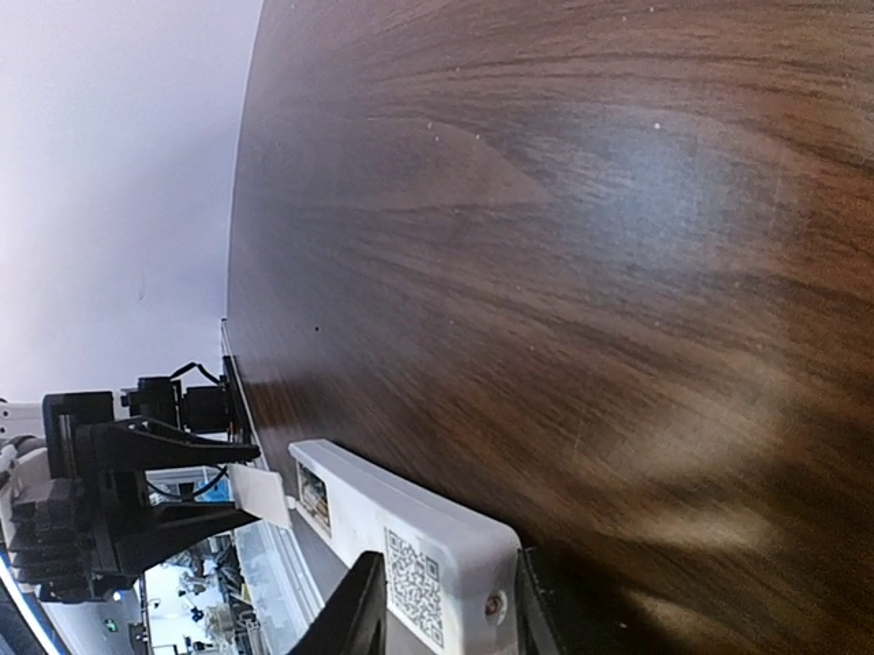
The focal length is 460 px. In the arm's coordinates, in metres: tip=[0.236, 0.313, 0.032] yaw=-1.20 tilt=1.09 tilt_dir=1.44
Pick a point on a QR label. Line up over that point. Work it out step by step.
QR label: at (411, 572)
Going straight down, the gripper lands at: (451, 572)
Gap right in the image ≈ -0.015 m
Gap up in the image ≈ -0.006 m
Image right, in the arm's axes = (cos(yaw), sin(yaw)) = (cos(-1.20), sin(-1.20)) = (0.362, -0.932)
Image up, in the arm's axes = (-sin(yaw), cos(yaw)) = (0.932, 0.362)
Move = gap right * image right + gap up * image up = -0.015 * (0.362, -0.932) + (-0.006) * (0.932, 0.362) = (-0.011, 0.012) m
New position = tip + move = (0.236, 0.313) + (-0.011, 0.012) = (0.225, 0.325) m
Length of the move = sqrt((-0.011)^2 + 0.012^2) = 0.016 m
Lined up before moving (within 0.02 m)? 0.016 < 0.02, so yes
